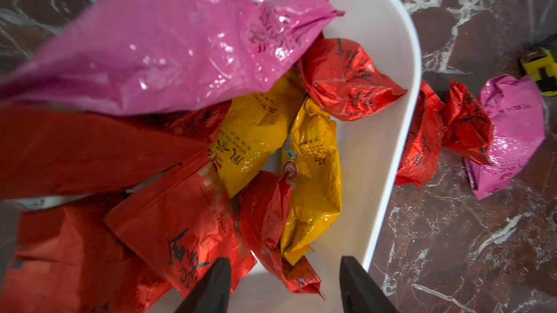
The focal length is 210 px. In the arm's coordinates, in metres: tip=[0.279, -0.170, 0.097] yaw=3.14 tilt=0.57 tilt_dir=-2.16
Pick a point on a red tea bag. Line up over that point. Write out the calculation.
Red tea bag: pixel (299, 279)
Going straight down, the gripper lands at: (270, 242)
Offset right in the image: about 0.017 m
Offset up in the image: about -0.022 m
Image right, in the arm's axes = (cos(yaw), sin(yaw)) = (cos(3.14), sin(3.14)) = (-1.000, 0.002)
Image up, in the arm's axes = (-sin(yaw), cos(yaw)) = (-0.002, -1.000)
Move = offset right * image right + offset up * image up = 0.017 * (-1.000, 0.002) + (-0.022) * (-0.002, -1.000) = (-0.017, 0.022) m
Goal = tip + move = (0.279, -0.170) + (-0.017, 0.022) = (0.262, -0.148) m
Distance to move = sqrt((-0.017)^2 + 0.022^2) = 0.028 m
Already lined up (within 0.02 m)? 0.028 >= 0.02, so no
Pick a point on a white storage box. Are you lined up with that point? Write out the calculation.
White storage box: pixel (386, 115)
Going straight down, the gripper lands at: (270, 242)
Offset right in the image: about 0.088 m
Offset up in the image: about 0.071 m
Image right, in the arm's axes = (cos(yaw), sin(yaw)) = (cos(3.14), sin(3.14)) = (-1.000, 0.002)
Image up, in the arm's axes = (-sin(yaw), cos(yaw)) = (-0.002, -1.000)
Move = offset right * image right + offset up * image up = 0.088 * (-1.000, 0.002) + 0.071 * (-0.002, -1.000) = (-0.088, -0.071) m
Goal = tip + move = (0.279, -0.170) + (-0.088, -0.071) = (0.191, -0.241) m
Distance to move = sqrt((-0.088)^2 + (-0.071)^2) = 0.113 m
Lined up (within 0.02 m)? 0.113 >= 0.02, so no
